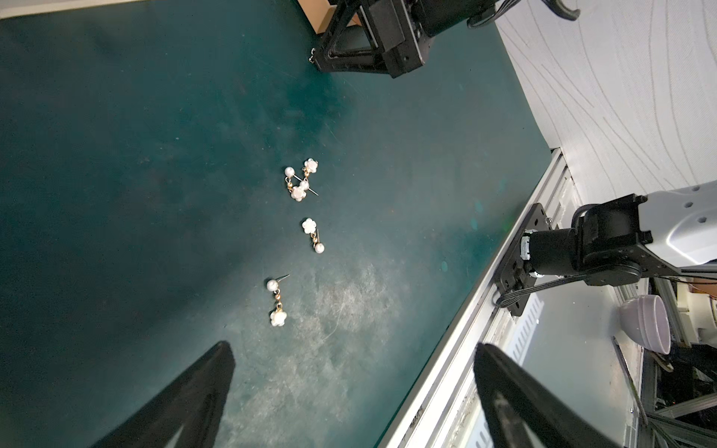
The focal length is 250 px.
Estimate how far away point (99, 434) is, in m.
0.13
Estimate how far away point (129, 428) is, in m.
0.06
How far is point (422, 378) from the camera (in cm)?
26.0
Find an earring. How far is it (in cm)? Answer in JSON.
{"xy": [310, 224], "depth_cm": 21.2}
